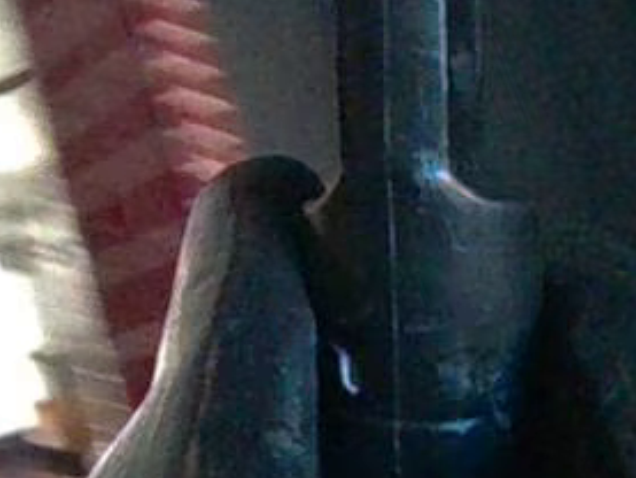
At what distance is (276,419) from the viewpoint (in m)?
0.066

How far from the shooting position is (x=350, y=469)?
80 millimetres

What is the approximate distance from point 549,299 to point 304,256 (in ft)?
0.069

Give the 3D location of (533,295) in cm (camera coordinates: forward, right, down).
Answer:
(7.6, 1.8, 0.5)

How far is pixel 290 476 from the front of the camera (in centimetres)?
6.3

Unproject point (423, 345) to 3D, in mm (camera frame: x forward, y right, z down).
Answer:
(74, 8, 8)

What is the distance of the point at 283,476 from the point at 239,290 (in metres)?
0.017

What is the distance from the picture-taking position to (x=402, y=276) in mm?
73

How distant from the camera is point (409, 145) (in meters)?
0.072

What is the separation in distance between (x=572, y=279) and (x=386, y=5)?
2.8cm

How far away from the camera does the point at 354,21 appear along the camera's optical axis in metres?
0.073

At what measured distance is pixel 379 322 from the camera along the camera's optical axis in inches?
2.94

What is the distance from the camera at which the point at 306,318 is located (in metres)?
0.076

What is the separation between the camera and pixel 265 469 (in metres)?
0.062

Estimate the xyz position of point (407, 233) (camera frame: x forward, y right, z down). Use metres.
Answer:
(0.073, 0.007, 0.000)
